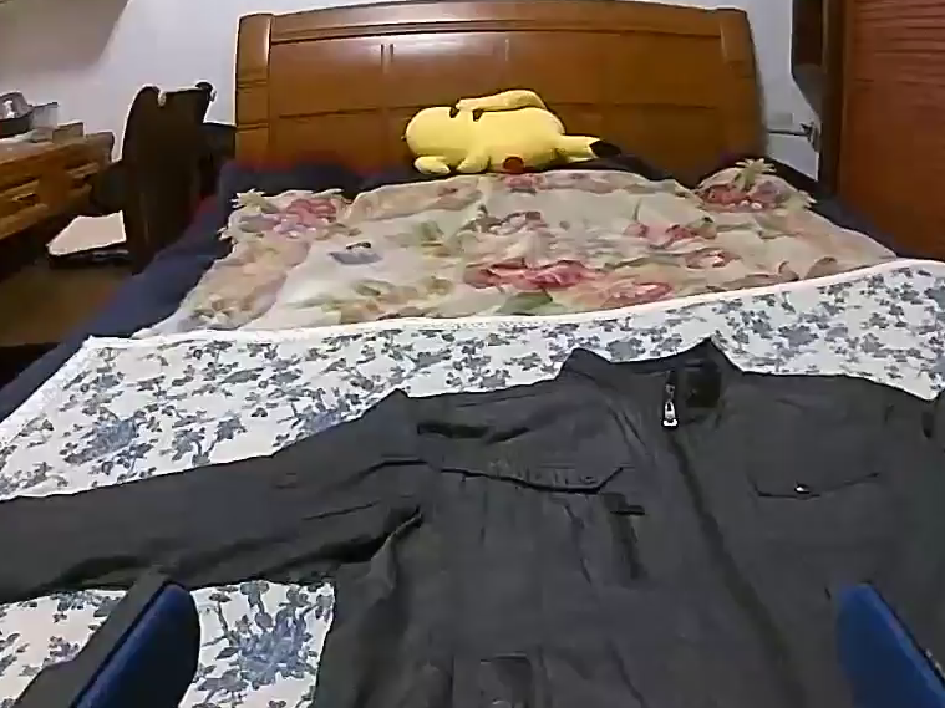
The wooden headboard at pixel (x=649, y=77) would fall on which page of a book spread, right or left, if the image is printed mirrored? Answer in JSON. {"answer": "left"}
Sliding the wooden headboard at pixel (x=649, y=77) straight sideways out of the frame, which way is the shorter trip, right or left? Answer in JSON. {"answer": "right"}
